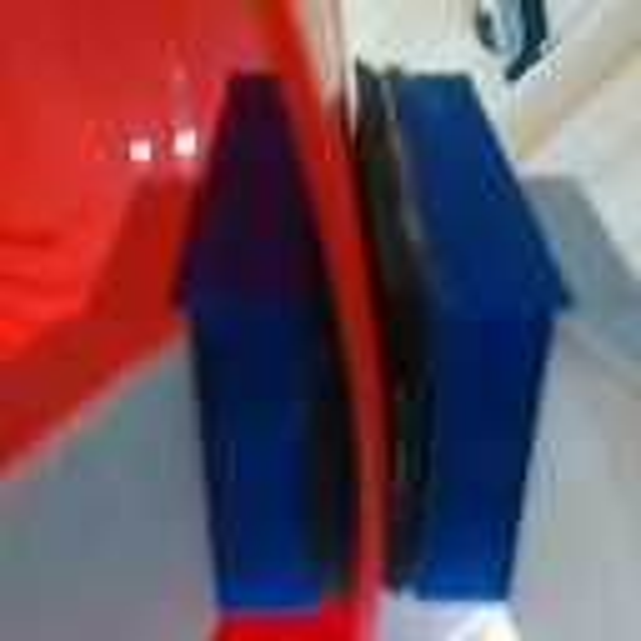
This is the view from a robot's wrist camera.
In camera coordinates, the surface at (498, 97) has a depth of 39.0 centimetres.
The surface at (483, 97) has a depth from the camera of 38.6 centimetres.
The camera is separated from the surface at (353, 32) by 35.1 centimetres.
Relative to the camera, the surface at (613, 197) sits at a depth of 44.3 centimetres.
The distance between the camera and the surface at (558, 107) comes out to 40.4 centimetres.
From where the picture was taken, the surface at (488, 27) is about 35.3 centimetres away.
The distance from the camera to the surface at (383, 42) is 35.8 centimetres.
